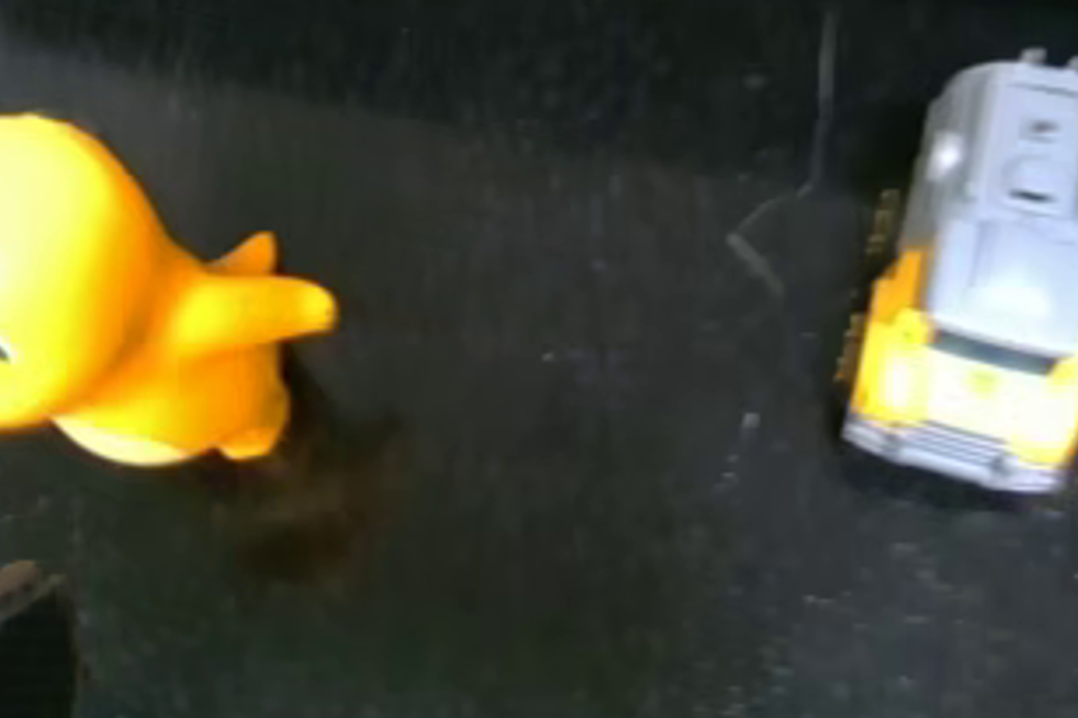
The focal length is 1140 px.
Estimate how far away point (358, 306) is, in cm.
36.5
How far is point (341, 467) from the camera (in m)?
0.342
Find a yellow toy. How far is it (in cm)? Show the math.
Position in the image: (36, 313)
Edge pixels: (16, 426), (135, 188)
Span in pixels = sqrt((135 - 16)^2 + (426 - 188)^2) = 266 px
True span: about 5.8 cm
Depth = focal length * true span / span in pixels = 1140 * 5.8 / 266 = 24.9 cm
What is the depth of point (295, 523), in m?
0.335
